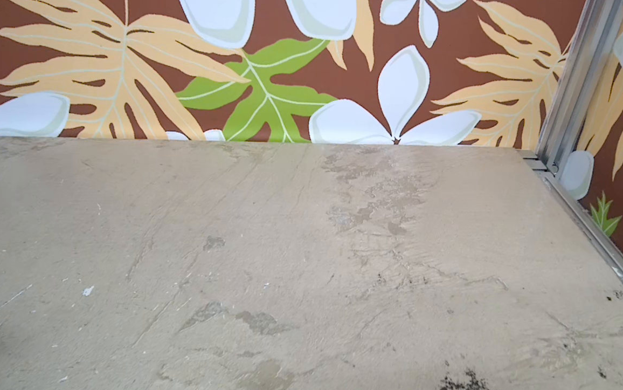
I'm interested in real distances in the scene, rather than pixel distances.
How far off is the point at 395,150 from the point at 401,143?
59mm

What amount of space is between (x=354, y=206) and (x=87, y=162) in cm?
28.2

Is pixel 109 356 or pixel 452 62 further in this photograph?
pixel 452 62

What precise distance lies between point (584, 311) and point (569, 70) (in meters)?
0.32

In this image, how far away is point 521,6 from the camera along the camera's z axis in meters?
0.40

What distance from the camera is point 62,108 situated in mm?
516

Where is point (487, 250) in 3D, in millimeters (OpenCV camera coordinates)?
(154, 45, 292)

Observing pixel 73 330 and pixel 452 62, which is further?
pixel 452 62

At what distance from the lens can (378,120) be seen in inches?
19.12

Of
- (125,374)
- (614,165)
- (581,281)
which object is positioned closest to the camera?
(125,374)

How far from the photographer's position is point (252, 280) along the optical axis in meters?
0.28

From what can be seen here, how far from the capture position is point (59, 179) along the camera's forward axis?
41.1cm

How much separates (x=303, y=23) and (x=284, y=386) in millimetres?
362

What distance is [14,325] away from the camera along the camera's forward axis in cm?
26.8

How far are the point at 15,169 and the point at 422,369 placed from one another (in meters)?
0.43

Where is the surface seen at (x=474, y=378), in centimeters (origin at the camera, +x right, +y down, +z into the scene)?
(10.0, 10.6, 20.1)

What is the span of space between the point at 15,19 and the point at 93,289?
326 mm

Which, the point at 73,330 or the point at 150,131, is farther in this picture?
the point at 150,131

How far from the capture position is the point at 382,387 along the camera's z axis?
0.20m

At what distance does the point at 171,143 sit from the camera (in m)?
0.47

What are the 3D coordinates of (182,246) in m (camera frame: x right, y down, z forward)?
(-0.099, 0.041, 0.320)

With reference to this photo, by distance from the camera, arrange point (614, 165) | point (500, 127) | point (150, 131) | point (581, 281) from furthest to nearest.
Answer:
1. point (150, 131)
2. point (500, 127)
3. point (614, 165)
4. point (581, 281)

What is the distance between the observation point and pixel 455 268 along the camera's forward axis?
0.28 meters
